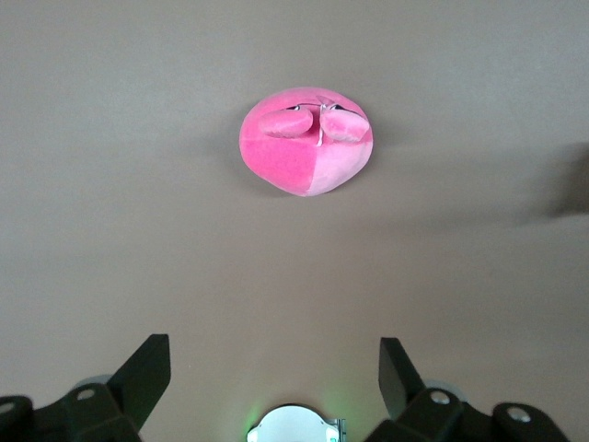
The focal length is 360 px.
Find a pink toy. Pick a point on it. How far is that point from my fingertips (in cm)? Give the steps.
Where the fingertips would meet: at (274, 359), depth ≈ 16.4 cm
Pink toy: at (306, 138), depth ≈ 43.2 cm
Ahead = object depth − fingertip depth = 43.2 − 16.4 = 26.8 cm
Right of the fingertips ≈ 2.1 cm
Down from the fingertips ≈ -16.7 cm
Total distance = √(ahead² + right² + down²) = √(26.8² + 2.1² + (-16.7)²) = 31.6 cm
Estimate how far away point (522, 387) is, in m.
0.675
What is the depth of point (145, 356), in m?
0.131
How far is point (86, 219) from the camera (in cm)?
60.4
